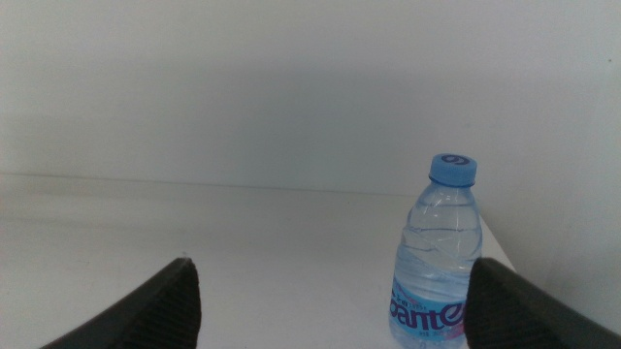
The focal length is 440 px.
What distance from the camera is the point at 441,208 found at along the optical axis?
32.1 centimetres

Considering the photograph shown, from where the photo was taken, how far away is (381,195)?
65.5 cm

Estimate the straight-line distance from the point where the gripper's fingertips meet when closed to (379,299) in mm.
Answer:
328

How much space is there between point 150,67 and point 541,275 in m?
0.660

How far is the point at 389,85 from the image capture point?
1.929 ft

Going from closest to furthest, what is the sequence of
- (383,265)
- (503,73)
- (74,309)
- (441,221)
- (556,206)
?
(441,221) < (74,309) < (383,265) < (503,73) < (556,206)

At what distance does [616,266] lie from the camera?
0.524 metres

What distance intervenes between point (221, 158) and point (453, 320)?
410 millimetres

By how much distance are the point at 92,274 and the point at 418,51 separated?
460 mm

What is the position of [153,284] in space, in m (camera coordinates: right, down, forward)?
(-0.035, 0.025, 0.098)

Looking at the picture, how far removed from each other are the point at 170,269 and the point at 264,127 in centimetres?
52.4

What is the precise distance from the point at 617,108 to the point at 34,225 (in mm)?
719

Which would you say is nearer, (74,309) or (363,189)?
(74,309)

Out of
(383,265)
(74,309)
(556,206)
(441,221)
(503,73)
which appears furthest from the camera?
(556,206)

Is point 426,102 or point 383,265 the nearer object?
point 383,265

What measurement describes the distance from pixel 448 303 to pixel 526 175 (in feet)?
1.214

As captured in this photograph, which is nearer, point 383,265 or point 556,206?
point 383,265

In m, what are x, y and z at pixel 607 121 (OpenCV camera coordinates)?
(0.376, -0.067, 0.556)

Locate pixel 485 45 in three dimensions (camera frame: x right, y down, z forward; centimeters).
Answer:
(22.3, -16.5, 56.1)

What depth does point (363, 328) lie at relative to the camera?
0.389 metres

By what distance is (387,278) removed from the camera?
0.460m

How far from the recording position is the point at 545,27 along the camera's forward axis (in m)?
0.549

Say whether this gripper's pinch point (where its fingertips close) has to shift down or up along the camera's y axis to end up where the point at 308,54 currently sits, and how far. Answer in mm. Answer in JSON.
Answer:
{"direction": "up", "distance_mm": 189}

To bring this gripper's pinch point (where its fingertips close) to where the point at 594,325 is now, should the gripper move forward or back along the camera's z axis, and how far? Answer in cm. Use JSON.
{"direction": "back", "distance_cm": 3.6}

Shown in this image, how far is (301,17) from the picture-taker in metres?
0.560

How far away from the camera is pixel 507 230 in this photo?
2.177ft

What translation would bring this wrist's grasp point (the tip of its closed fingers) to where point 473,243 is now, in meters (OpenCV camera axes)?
(0.114, 0.020, 0.208)
